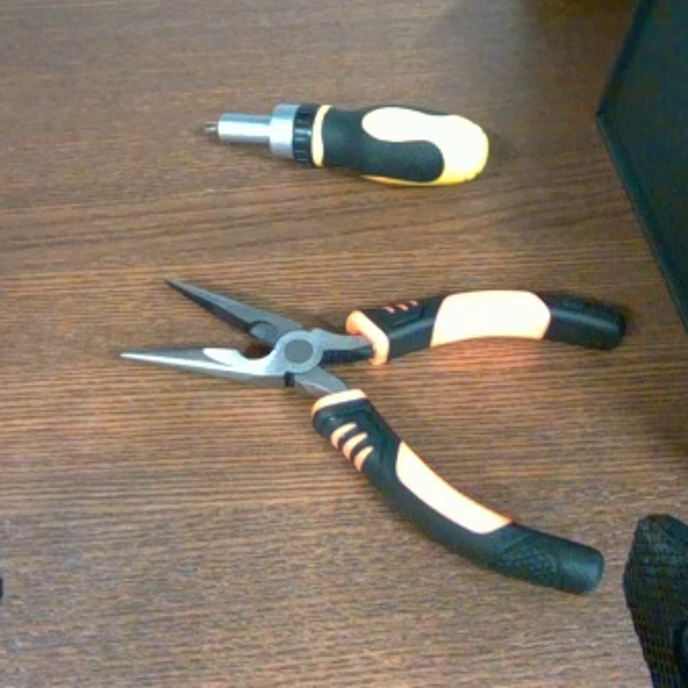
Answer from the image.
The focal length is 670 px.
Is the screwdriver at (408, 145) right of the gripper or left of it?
Right.
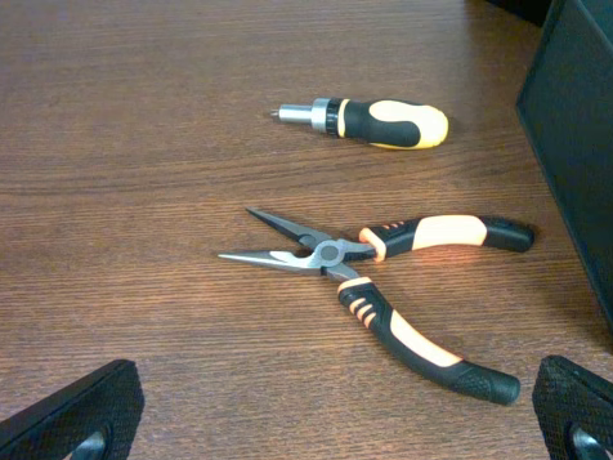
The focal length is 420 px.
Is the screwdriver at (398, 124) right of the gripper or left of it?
Right.
